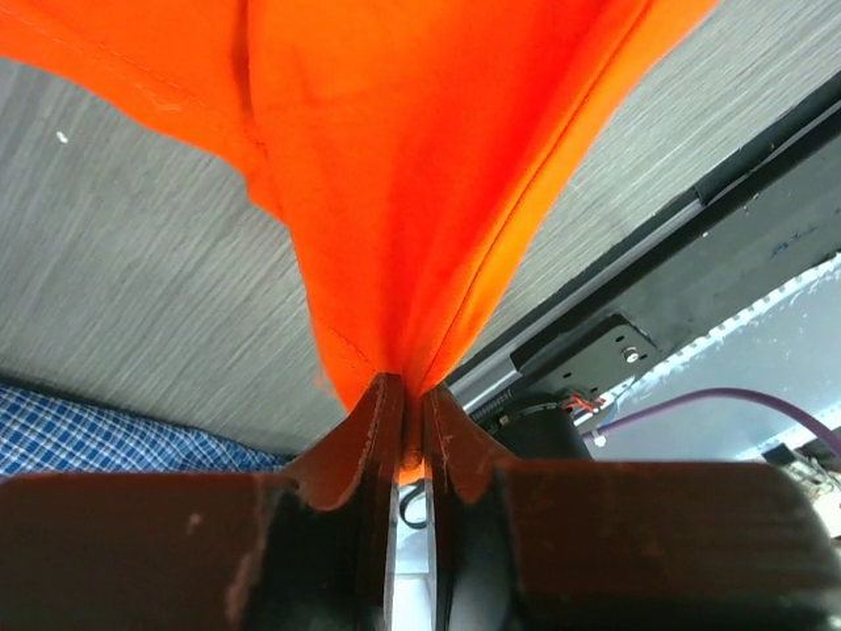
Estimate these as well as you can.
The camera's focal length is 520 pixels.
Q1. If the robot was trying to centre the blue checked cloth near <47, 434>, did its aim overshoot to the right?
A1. yes

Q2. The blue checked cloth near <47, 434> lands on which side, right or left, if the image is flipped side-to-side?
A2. right

